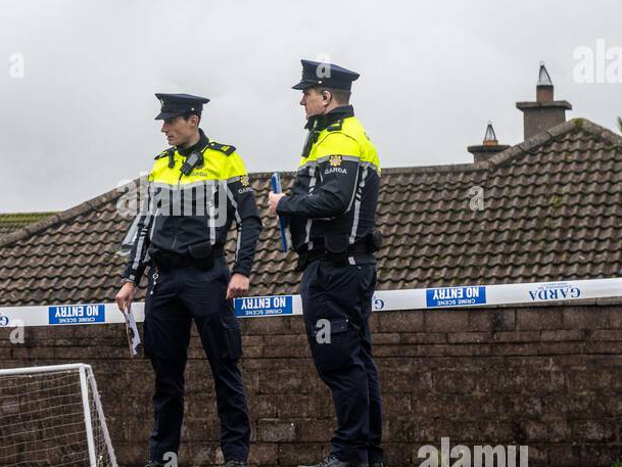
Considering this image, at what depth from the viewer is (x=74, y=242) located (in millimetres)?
22411

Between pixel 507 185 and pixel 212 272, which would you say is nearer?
pixel 212 272

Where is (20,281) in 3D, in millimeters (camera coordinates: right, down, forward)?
(-4004, 664, 21475)

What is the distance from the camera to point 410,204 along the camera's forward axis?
22072 mm

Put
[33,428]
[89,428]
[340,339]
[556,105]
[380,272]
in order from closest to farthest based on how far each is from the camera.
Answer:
[340,339]
[89,428]
[33,428]
[380,272]
[556,105]

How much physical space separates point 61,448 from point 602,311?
5.61 m

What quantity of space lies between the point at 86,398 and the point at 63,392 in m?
2.08

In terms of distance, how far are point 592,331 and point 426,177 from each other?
286 inches

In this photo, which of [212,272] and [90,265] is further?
[90,265]

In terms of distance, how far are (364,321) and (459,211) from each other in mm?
13113

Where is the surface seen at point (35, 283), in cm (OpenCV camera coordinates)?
(-378, 69, 2132)

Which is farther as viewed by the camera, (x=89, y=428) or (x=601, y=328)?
(x=601, y=328)

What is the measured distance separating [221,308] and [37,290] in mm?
12762

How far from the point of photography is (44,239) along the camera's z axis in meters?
22.8

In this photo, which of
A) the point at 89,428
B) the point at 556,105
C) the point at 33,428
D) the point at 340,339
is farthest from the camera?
the point at 556,105

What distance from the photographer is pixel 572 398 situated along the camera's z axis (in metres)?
15.9

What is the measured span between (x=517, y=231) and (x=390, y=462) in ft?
19.8

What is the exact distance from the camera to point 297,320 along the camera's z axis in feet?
51.2

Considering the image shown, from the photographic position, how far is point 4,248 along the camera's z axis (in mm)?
22769

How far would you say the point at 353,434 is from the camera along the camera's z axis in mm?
8576

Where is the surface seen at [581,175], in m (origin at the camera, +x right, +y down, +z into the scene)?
(3.75, -0.81, 22.26)

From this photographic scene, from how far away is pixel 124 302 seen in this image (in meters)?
9.08

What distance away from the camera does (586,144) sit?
23.1 m
